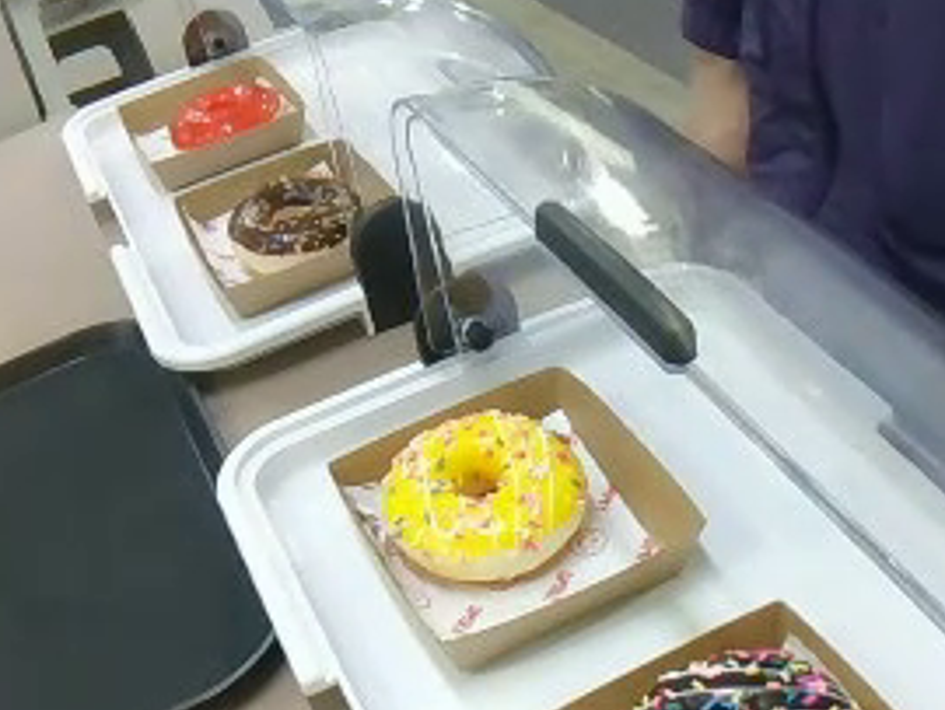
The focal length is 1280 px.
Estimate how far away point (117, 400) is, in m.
0.78
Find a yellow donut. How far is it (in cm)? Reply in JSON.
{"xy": [488, 487], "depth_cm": 59.0}
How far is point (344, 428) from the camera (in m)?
0.66
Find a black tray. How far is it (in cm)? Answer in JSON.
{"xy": [19, 589], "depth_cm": 68.0}
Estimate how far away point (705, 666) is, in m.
0.48
